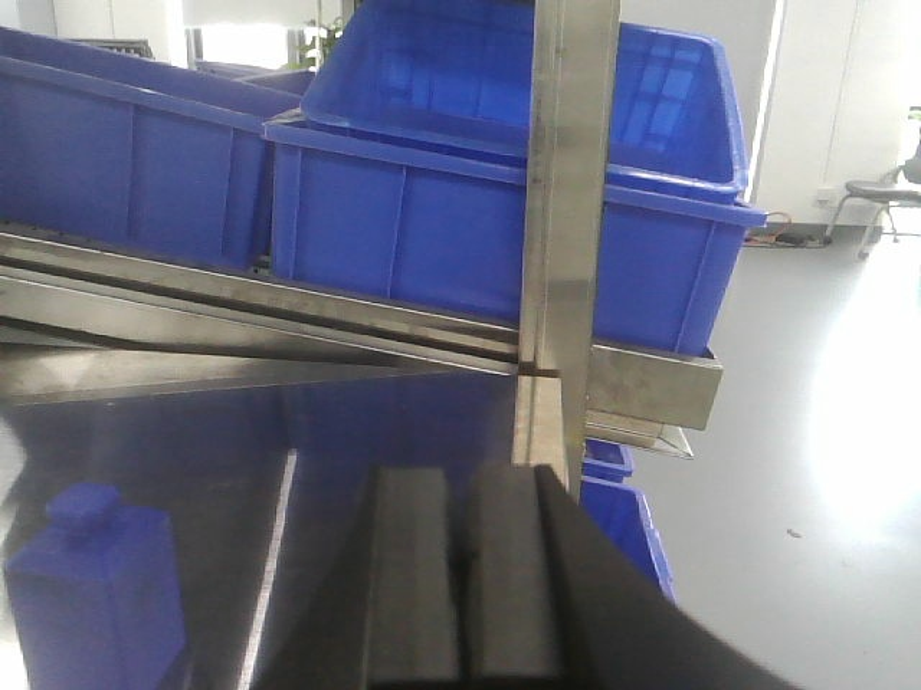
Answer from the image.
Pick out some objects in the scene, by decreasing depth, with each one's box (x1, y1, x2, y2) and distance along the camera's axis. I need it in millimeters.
- blue plastic bin: [580, 476, 675, 601], 1191 mm
- blue plastic bin: [302, 0, 747, 201], 946 mm
- blue plastic bin: [0, 29, 298, 267], 738 mm
- blue plastic bin: [266, 122, 766, 355], 698 mm
- metal shelf frame: [0, 0, 722, 479], 651 mm
- blue plastic bottle: [4, 483, 186, 690], 268 mm

